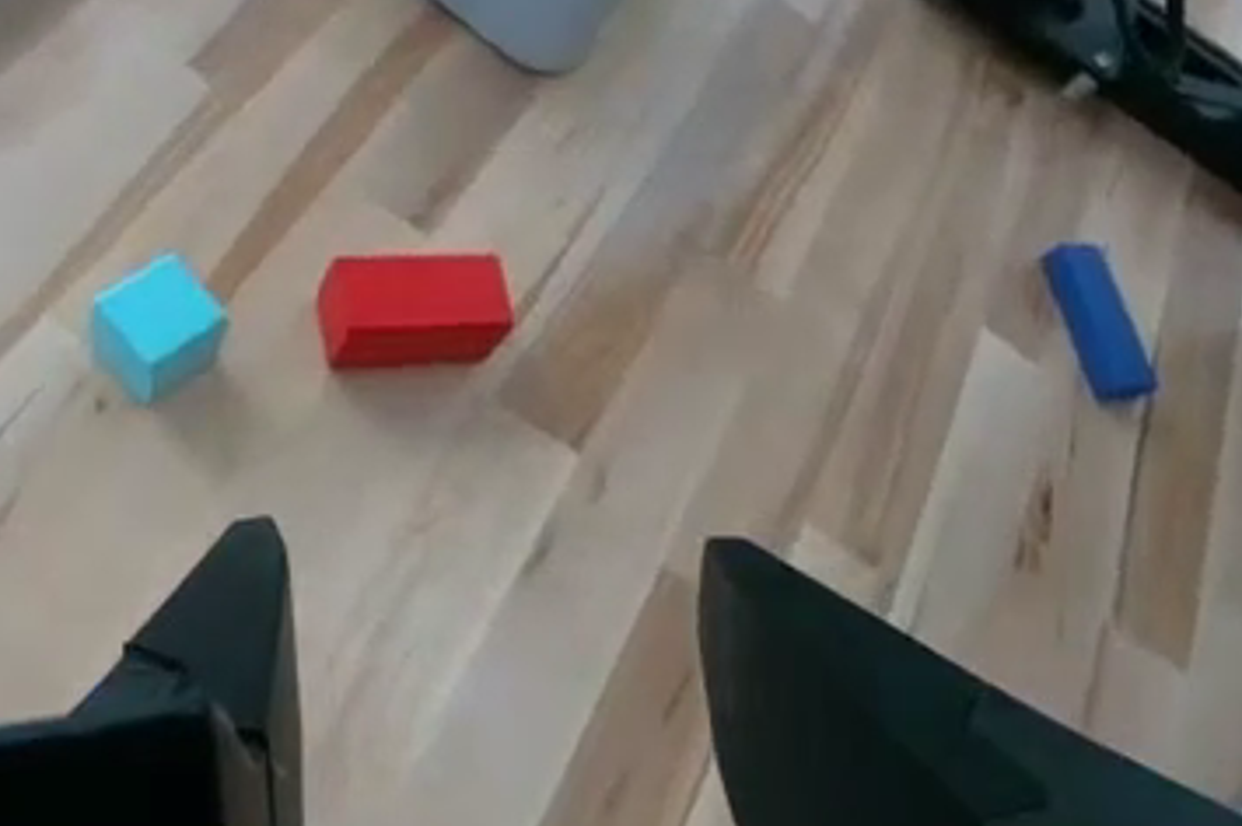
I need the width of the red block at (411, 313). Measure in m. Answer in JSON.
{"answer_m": 0.036}
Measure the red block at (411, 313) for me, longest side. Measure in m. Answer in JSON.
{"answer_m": 0.065}
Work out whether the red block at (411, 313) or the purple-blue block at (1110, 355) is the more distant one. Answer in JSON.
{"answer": "purple-blue block"}
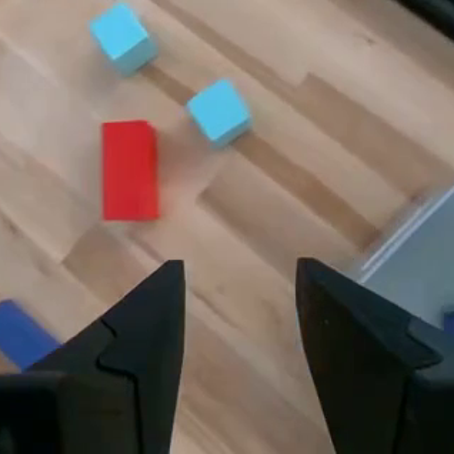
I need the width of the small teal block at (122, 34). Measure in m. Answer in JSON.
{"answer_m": 0.029}
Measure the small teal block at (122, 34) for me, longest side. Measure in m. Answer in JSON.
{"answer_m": 0.041}
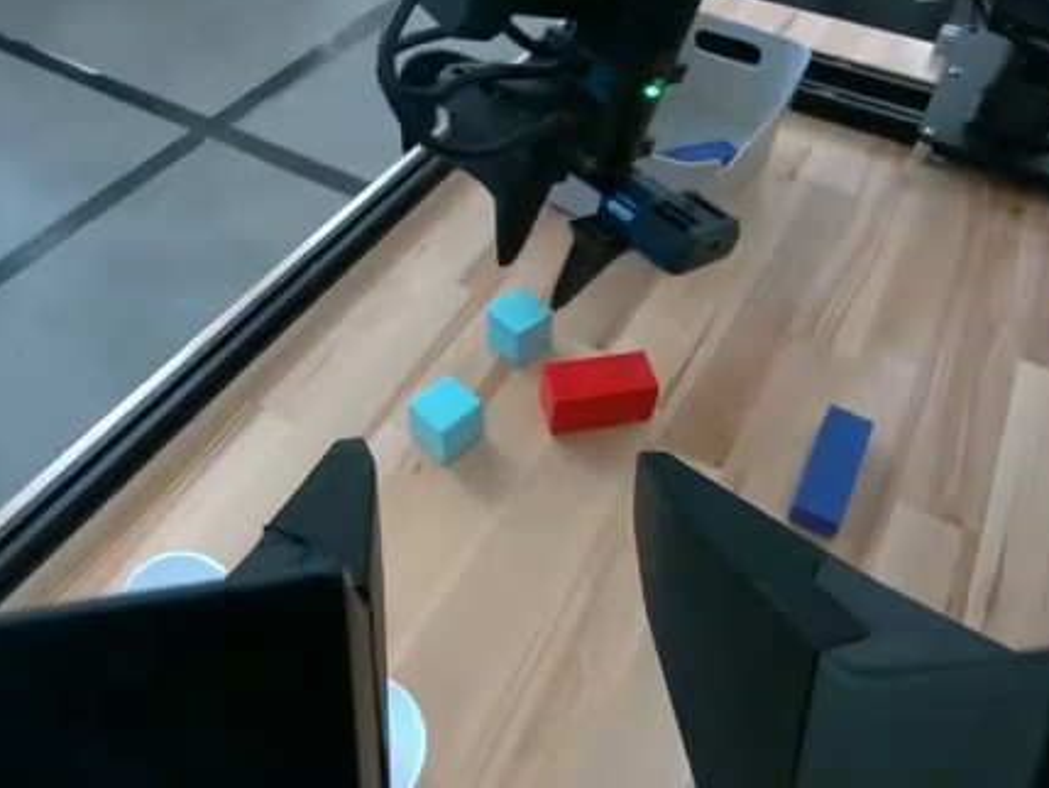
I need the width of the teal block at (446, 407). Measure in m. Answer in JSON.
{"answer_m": 0.040}
